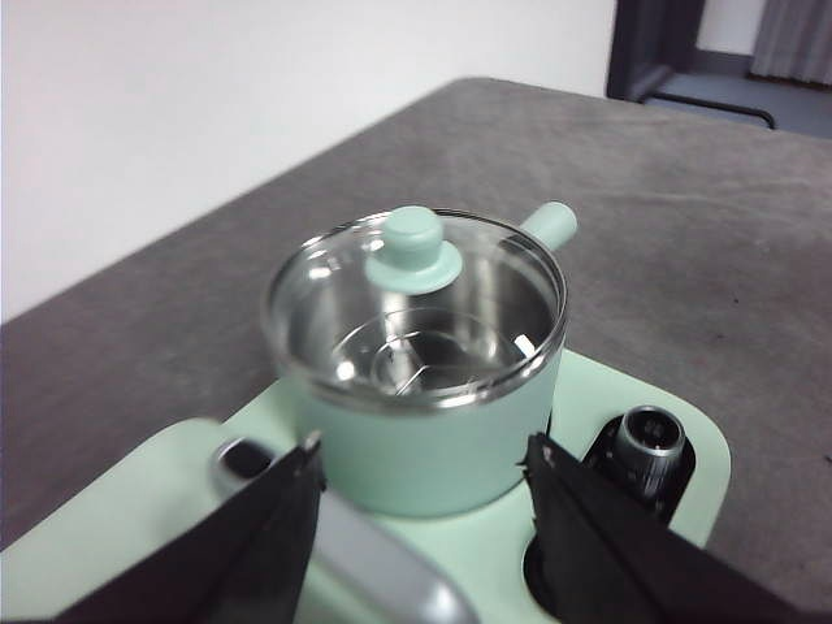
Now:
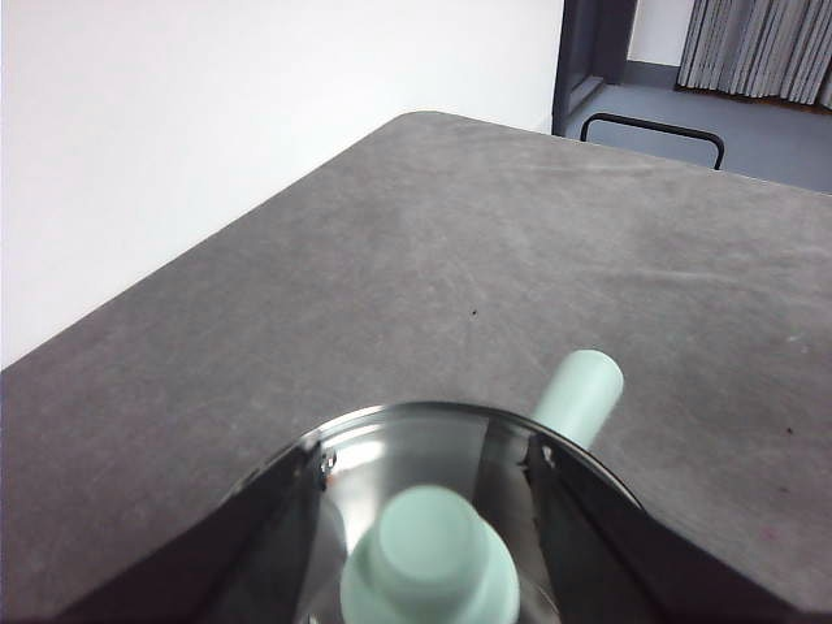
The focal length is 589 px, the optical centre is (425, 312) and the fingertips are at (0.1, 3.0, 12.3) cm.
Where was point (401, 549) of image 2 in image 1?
[396, 225]
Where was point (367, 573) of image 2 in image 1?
[380, 254]
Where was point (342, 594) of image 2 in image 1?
[366, 268]
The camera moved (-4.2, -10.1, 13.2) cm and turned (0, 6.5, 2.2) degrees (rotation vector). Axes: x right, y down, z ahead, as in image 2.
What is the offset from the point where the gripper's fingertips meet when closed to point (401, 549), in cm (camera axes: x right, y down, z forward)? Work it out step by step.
Match in image 1: (396, 225)
Lens distortion: small
With the camera's turn undone = (396, 225) rotated by (0, -6.5, -2.2) degrees = (325, 226)
Disparity in y = 226 - 549 = -323 px
Pixels from centre = 226 - 312 = -86 px
Depth = (focal length * move down - pixels from centre * move ahead) / disparity = (589 * (-10.1) - (-86) * 13.2) / (-323) = (-5948.9 - (-1135.2)) / (-323) = -4813.7 / (-323) = 14.9 cm
Right of the camera = (x - centre x) * depth / focal length = (401 - 425) * 14.9 / 589 = -0.6 cm
Down from the camera = (y - centre y) * depth / focal length = (549 - 312) * 14.9 / 589 = 6.0 cm
From the fingertips = (right, down, depth) - fingertips = (-0.6, 6.0, 14.9) - (0.1, 3.0, 12.3) = (-0.7, 3.0, 2.6) cm
If I closed now, would that point be between the fingertips? no
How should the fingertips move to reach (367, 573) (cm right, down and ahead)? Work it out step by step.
Match in image 1: (380, 254)
Lens distortion: small
With the camera's turn undone = (380, 254) rotated by (0, -6.5, -2.2) degrees = (310, 256)
Disparity in y = 256 - 573 = -317 px
Pixels from centre = 256 - 312 = -56 px
Depth = (focal length * move down - pixels from centre * move ahead) / disparity = (589 * (-10.1) - (-56) * 13.2) / (-317) = (-5948.9 - (-739.2)) / (-317) = -5209.7 / (-317) = 16.4 cm
Right of the camera = (x - centre x) * depth / focal length = (367 - 425) * 16.4 / 589 = -1.6 cm
Down from the camera = (y - centre y) * depth / focal length = (573 - 312) * 16.4 / 589 = 7.3 cm
From the fingertips = (right, down, depth) - fingertips = (-1.6, 7.3, 16.4) - (0.1, 3.0, 12.3) = (-1.7, 4.3, 4.1) cm
If I closed now, would that point be between the fingertips? no
